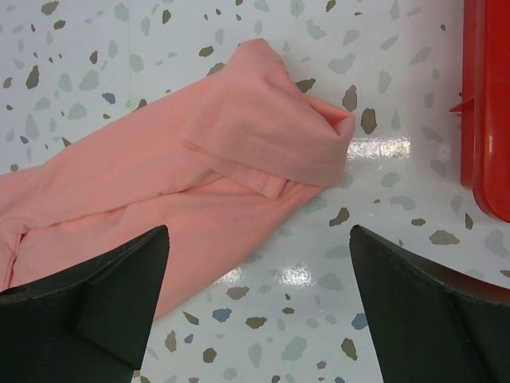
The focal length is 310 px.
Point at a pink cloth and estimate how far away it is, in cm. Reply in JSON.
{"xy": [215, 163], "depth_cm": 25.3}
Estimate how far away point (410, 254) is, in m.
0.11
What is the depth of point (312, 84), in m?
0.26
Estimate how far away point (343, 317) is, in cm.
26.2
